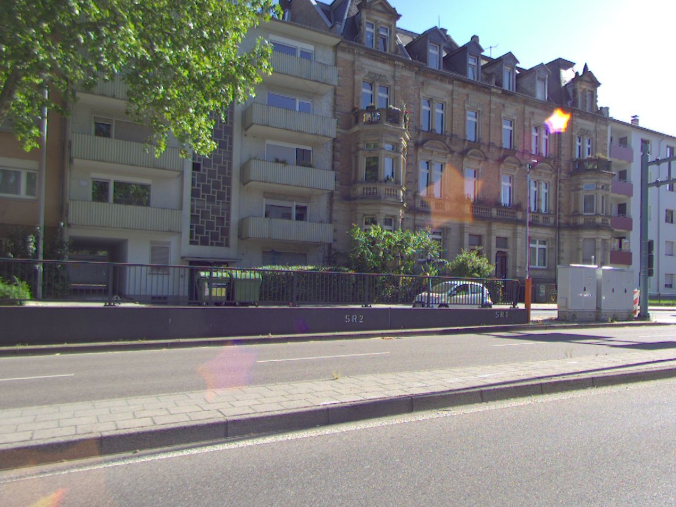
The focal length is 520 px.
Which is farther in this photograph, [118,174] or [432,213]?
[432,213]

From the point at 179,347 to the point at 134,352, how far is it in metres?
1.15

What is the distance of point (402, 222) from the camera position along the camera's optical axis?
105ft

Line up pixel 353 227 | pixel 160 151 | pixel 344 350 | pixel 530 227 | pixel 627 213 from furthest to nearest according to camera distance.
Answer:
pixel 627 213
pixel 530 227
pixel 353 227
pixel 160 151
pixel 344 350

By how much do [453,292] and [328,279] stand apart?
23.7 ft

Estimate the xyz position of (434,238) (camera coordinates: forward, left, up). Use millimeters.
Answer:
(29249, -5472, 832)

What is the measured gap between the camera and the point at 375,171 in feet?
116

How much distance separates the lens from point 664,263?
147ft

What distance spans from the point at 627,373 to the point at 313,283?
62.9 ft

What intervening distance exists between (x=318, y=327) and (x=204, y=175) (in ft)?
47.9

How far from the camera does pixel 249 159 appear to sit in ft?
87.3

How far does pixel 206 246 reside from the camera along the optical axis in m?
26.6

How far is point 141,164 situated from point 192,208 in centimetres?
321

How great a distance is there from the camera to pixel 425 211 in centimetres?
3309

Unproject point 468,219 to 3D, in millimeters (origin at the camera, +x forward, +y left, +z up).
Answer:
(34844, -8784, 2208)

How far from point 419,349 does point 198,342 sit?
18.1 feet

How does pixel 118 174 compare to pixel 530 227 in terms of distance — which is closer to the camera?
pixel 118 174

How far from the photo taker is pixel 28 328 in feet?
38.9

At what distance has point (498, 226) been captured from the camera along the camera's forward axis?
36116 mm

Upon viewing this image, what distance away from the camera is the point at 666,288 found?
147 feet

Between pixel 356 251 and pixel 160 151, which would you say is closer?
pixel 160 151

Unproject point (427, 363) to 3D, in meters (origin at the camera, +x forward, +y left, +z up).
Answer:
(8.72, -1.51, -1.77)

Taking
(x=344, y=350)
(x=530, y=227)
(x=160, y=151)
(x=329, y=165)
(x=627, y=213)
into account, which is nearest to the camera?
(x=344, y=350)
